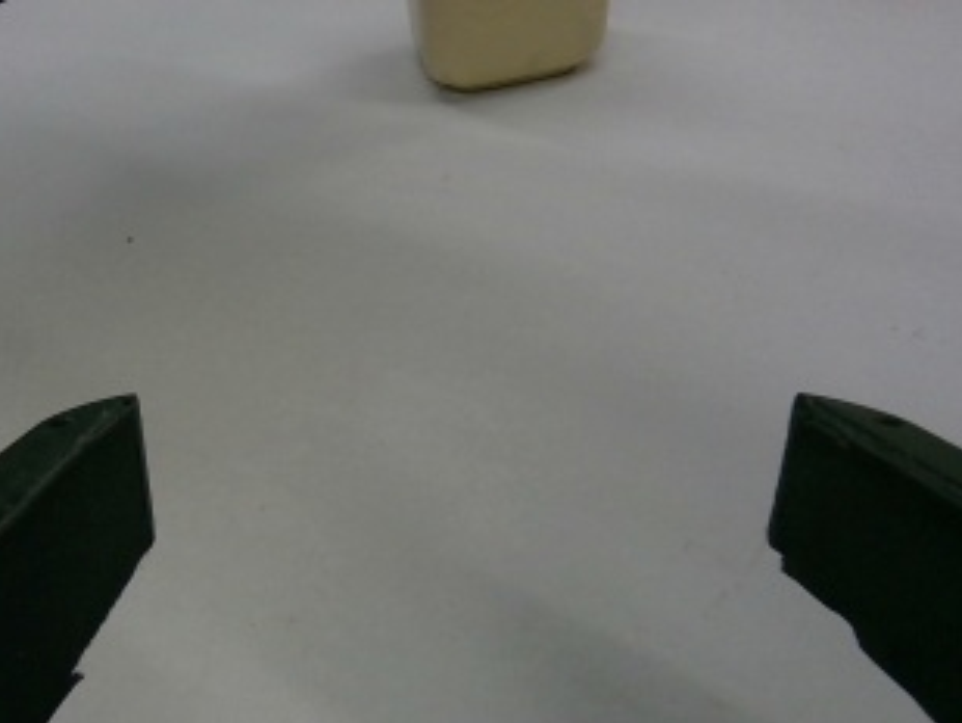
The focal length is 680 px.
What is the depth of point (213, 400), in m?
0.200
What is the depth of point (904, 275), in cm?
19.4
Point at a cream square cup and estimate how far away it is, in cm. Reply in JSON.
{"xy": [490, 42], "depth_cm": 28.3}
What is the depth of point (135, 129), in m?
0.334
